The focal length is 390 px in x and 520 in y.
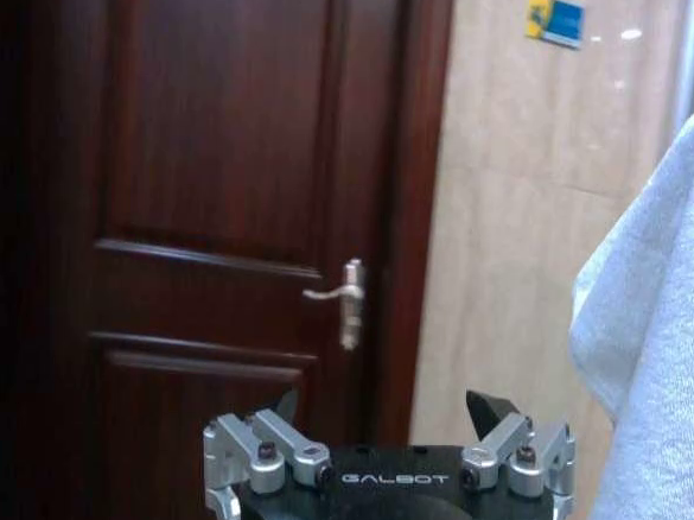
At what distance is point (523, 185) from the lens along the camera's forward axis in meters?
0.77

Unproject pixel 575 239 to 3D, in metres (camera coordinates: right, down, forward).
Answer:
(0.487, -0.033, 0.796)

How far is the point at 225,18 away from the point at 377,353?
0.58m

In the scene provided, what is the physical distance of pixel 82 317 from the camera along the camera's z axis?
76.4 centimetres

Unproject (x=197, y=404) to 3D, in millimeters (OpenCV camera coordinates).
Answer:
(-305, 223, 802)

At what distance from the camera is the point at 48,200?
29.35 inches

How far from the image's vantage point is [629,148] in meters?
0.80

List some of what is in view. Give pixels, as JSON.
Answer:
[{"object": "towel", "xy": [673, 342]}]

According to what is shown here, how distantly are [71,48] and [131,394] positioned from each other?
50.1cm

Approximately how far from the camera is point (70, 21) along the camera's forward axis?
73.9 centimetres

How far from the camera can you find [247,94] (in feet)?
2.58

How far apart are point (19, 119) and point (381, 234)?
26.69 inches

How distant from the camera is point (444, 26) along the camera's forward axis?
71.6 centimetres

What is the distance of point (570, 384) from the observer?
0.81 meters

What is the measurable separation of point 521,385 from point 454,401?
0.15 metres
